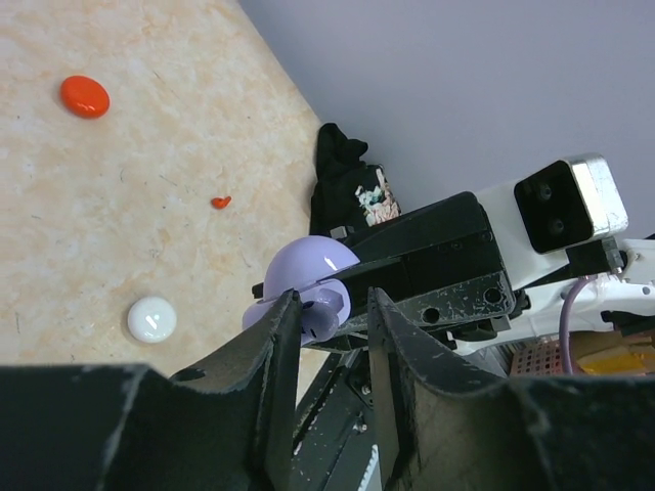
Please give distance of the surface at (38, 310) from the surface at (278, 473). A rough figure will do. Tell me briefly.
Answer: About 384 mm apart.
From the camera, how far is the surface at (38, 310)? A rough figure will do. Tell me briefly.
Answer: 365 mm, roughly.
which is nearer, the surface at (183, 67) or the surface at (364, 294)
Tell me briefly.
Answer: the surface at (364, 294)
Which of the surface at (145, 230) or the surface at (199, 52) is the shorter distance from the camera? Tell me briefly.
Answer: That's the surface at (145, 230).
